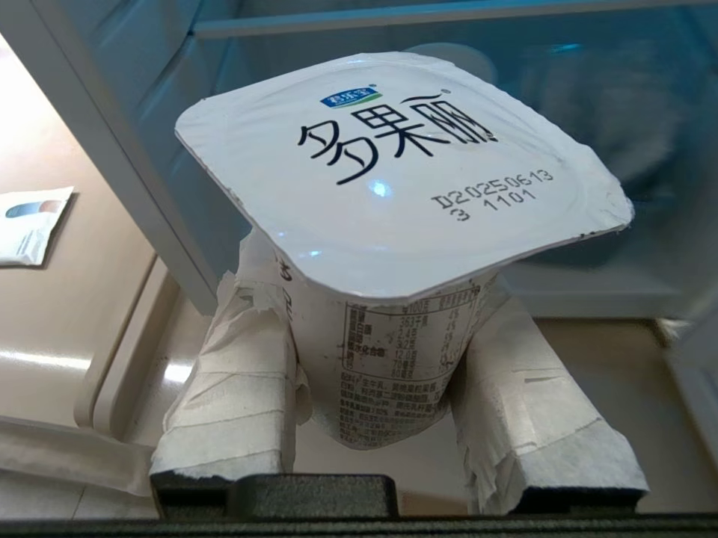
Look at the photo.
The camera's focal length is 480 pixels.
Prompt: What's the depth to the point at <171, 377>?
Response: 0.385 m

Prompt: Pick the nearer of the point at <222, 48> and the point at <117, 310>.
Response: the point at <222, 48>

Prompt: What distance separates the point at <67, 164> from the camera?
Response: 0.528 m

